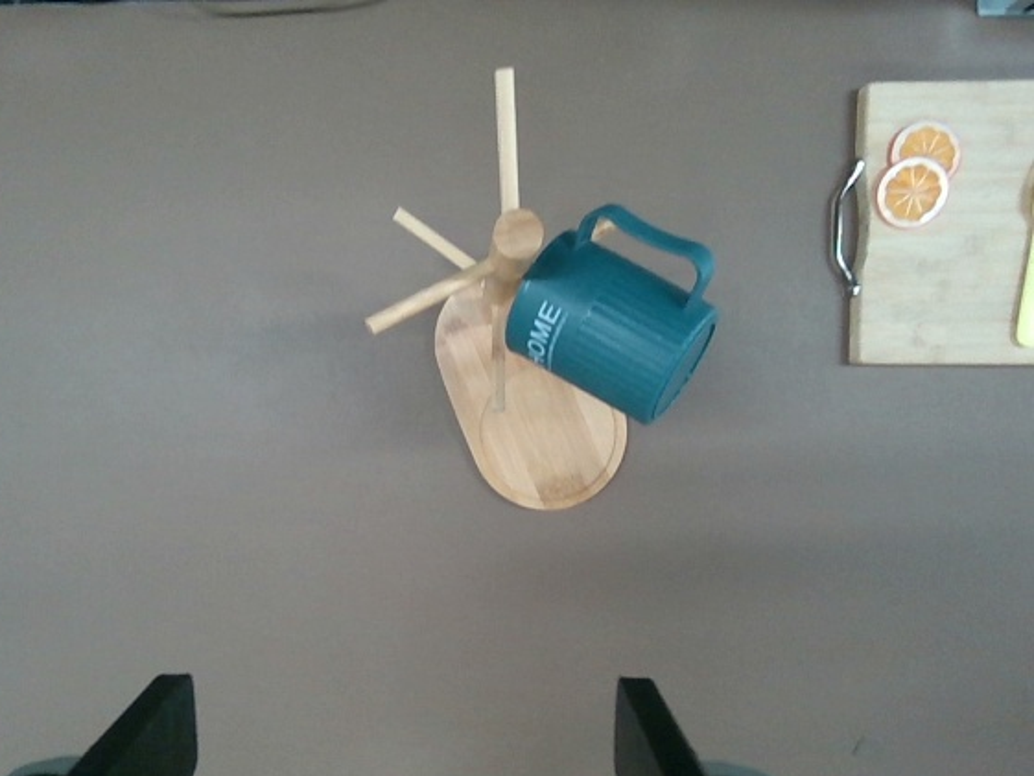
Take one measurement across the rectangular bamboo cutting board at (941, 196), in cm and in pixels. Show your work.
Real size ≈ 23.7 cm
Edge pixels: (941, 83), (941, 364)
Size in pixels = 364 - 83 = 281 px
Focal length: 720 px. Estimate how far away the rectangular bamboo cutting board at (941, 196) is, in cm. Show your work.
Depth = focal length × real size / size in pixels = 720 × 23.7 / 281 = 60.7 cm
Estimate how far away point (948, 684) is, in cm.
64.9
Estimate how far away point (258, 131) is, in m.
0.62
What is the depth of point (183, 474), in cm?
64.3
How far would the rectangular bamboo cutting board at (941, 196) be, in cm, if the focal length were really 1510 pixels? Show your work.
Depth = focal length × real size / size in pixels = 1510 × 23.7 / 281 = 127.4 cm
